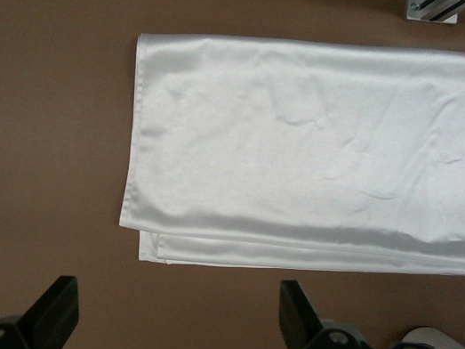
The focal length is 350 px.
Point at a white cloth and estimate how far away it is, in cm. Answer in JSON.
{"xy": [284, 154], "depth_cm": 54.8}
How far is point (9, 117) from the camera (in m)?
0.553
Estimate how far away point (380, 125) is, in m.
0.547
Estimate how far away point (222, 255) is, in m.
0.542
